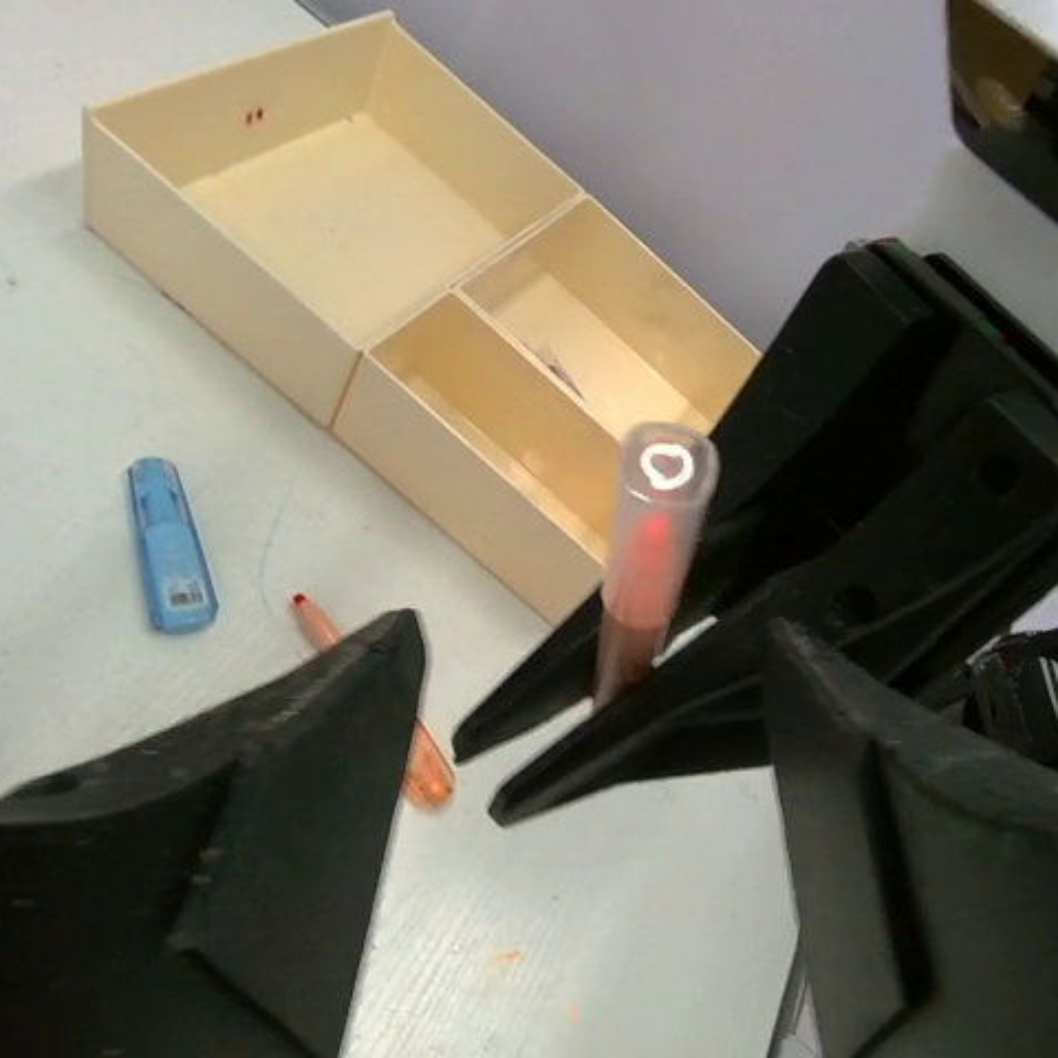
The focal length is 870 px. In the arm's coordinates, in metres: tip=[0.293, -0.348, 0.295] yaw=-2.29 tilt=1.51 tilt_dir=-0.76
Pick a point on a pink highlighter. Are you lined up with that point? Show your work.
Pink highlighter: at (668, 463)
Where the gripper would land, going straight down: (589, 634)
Offset right in the picture: about -0.011 m, after correcting for the viewing angle (in raw pixels, the point is right of the landing spot)
Offset up in the picture: about 0.002 m
Picture right, in the arm's axes = (cos(yaw), sin(yaw)) = (cos(-2.29), sin(-2.29)) = (-0.659, -0.752)
Picture up, in the arm's axes = (-sin(yaw), cos(yaw)) = (0.752, -0.659)
Move = offset right * picture right + offset up * picture up = -0.011 * (-0.659, -0.752) + 0.002 * (0.752, -0.659) = (0.009, 0.007) m
Target = tip + move = (0.293, -0.348) + (0.009, 0.007) = (0.302, -0.341) m
Length of the move = sqrt(0.009^2 + 0.007^2) = 0.011 m
Lined up (within 0.02 m)? 0.011 < 0.02, so yes
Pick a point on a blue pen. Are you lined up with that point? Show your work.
Blue pen: at (179, 589)
Where the gripper would land, going straight down: (589, 634)
Offset right in the picture: about -0.073 m
Offset up in the picture: about 0.123 m
Picture right, in the arm's axes = (cos(yaw), sin(yaw)) = (cos(-2.29), sin(-2.29)) = (-0.659, -0.752)
Picture up, in the arm's axes = (-sin(yaw), cos(yaw)) = (0.752, -0.659)
Move = offset right * picture right + offset up * picture up = -0.073 * (-0.659, -0.752) + 0.123 * (0.752, -0.659) = (0.141, -0.026) m
Target = tip + move = (0.293, -0.348) + (0.141, -0.026) = (0.434, -0.374) m
Length of the move = sqrt(0.141^2 + (-0.026)^2) = 0.143 m
Lined up (within 0.02 m)? 0.143 >= 0.02, so no
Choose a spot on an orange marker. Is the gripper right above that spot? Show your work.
Orange marker: at (428, 783)
Where the gripper would land, going straight down: (589, 634)
Offset right in the picture: about 0.051 m, after correcting for the viewing angle (in raw pixels, the point is left of the landing spot)
Offset up in the picture: about 0.062 m, after correcting for the viewing angle (in raw pixels, the point is below the landing spot)
Picture right, in the arm's axes = (cos(yaw), sin(yaw)) = (cos(-2.29), sin(-2.29)) = (-0.659, -0.752)
Picture up, in the arm's axes = (-sin(yaw), cos(yaw)) = (0.752, -0.659)
Move = offset right * picture right + offset up * picture up = 0.051 * (-0.659, -0.752) + 0.062 * (0.752, -0.659) = (0.013, -0.079) m
Target = tip + move = (0.293, -0.348) + (0.013, -0.079) = (0.306, -0.427) m
Length of the move = sqrt(0.013^2 + (-0.079)^2) = 0.080 m
Lined up (within 0.02 m)? 0.080 >= 0.02, so no
